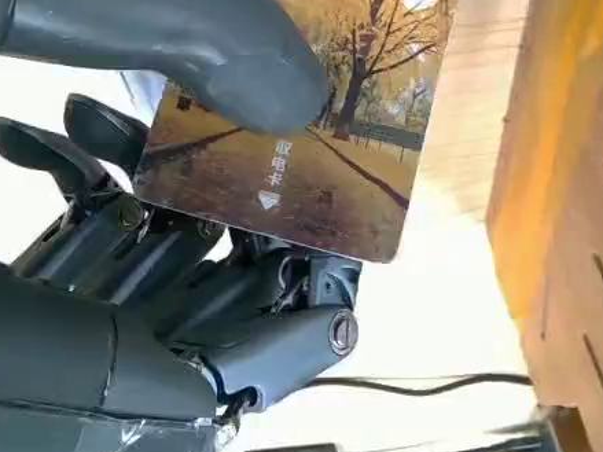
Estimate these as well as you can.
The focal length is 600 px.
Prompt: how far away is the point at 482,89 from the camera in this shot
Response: about 8.8 in

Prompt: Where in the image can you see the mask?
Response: No mask in view, so I can't say.

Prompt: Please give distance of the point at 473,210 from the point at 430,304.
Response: about 2.8 in

